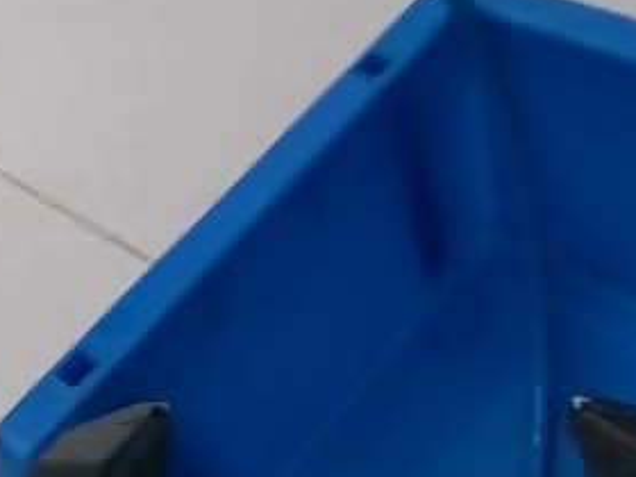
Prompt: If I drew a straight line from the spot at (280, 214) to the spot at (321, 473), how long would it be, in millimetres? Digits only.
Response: 74

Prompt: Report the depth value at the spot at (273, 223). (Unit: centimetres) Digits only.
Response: 18.6

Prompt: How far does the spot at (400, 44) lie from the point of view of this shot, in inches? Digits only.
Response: 7.7

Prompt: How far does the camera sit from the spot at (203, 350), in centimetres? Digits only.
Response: 18.5

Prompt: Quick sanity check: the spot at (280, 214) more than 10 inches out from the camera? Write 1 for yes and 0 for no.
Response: 0

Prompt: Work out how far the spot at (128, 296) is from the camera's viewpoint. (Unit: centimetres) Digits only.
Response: 17.6

